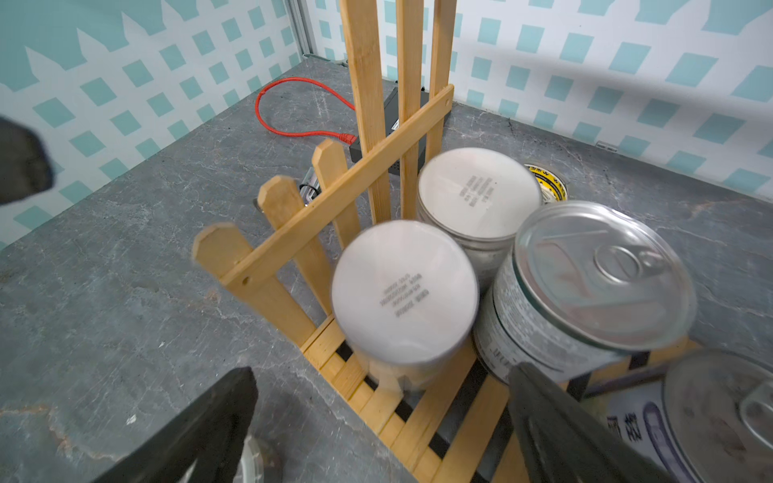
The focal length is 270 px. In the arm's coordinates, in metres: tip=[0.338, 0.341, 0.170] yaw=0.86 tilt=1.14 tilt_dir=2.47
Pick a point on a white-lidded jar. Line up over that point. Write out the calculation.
White-lidded jar: at (404, 296)
Spot straight below the gripper: (395, 429)
Gap right in the picture ≈ 0.009 m
Gap up in the picture ≈ 0.050 m
Picture right, in the arm's axes = (cos(yaw), sin(yaw)) = (cos(0.86), sin(0.86)) = (0.652, 0.758)
Picture up, in the arm's axes = (-sin(yaw), cos(yaw)) = (-0.758, 0.652)
Move = gap right × picture right + gap up × picture up = 0.009 × (0.652, 0.758) + 0.050 × (-0.758, 0.652) = (-0.032, 0.039) m
Goal = tip + move = (0.338, 0.341) + (-0.032, 0.039) = (0.306, 0.380) m
Distance to move = √((-0.032)² + 0.039²) = 0.050 m
Lined up already (within 0.02 m)? 0.050 ≥ 0.02, so no
